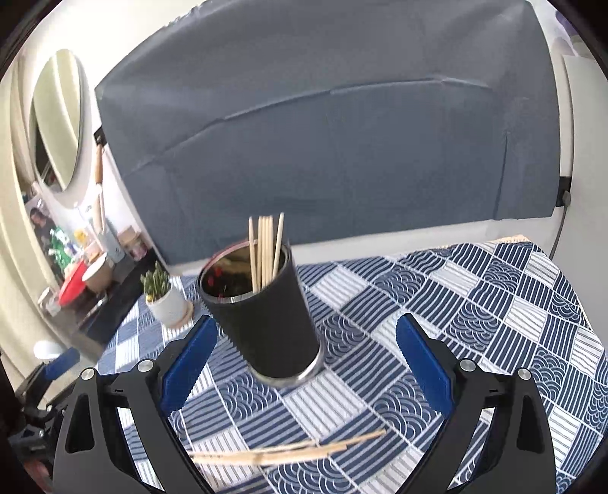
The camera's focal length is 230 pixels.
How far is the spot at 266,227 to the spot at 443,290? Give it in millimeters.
The distance is about 290 millimeters.
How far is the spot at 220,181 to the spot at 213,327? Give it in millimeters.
The distance is about 424 millimeters.
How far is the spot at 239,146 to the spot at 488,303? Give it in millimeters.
The distance is about 522 millimeters.
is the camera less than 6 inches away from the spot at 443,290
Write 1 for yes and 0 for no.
0
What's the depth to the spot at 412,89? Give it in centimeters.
Depth: 30.6 centimeters.
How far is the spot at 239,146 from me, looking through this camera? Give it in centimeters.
That's 41.5 centimeters.
